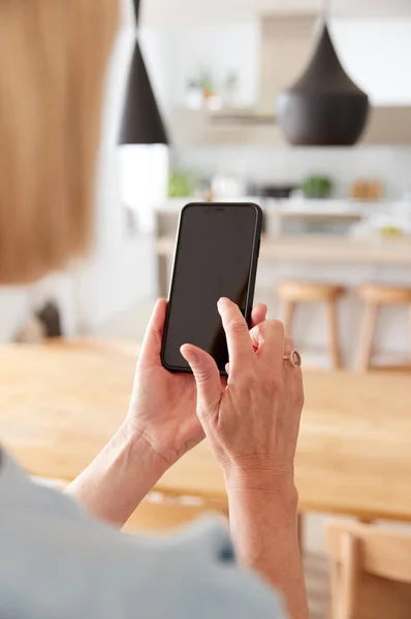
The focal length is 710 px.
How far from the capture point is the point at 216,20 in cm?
460

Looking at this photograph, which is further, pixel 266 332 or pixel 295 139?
pixel 295 139

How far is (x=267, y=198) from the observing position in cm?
705

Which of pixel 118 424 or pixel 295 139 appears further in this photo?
pixel 295 139

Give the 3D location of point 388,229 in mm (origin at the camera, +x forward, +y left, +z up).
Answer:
(4719, -1211, 529)

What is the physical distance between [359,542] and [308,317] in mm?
3185

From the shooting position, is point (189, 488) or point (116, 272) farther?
point (116, 272)

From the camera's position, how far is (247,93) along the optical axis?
7.41 m

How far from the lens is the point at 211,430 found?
2.69 feet

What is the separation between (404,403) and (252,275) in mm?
840

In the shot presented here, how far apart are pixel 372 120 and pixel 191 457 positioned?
4843 millimetres

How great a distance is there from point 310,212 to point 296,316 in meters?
2.27

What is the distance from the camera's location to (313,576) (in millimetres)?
2299

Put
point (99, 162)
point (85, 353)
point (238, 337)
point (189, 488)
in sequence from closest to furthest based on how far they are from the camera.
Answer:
point (99, 162) → point (238, 337) → point (189, 488) → point (85, 353)

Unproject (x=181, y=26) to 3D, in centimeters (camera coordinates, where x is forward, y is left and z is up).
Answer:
(496, 17, 197)

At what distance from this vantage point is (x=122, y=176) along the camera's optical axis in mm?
6535

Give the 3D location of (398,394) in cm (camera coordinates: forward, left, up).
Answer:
(184, -50, -22)

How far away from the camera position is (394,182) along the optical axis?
7.05 meters

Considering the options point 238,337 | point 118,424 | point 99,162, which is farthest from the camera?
point 118,424

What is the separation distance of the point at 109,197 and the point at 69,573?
5.75m

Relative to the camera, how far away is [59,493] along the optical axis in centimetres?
42

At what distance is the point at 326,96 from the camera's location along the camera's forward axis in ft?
7.87

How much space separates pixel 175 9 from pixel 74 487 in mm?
4153
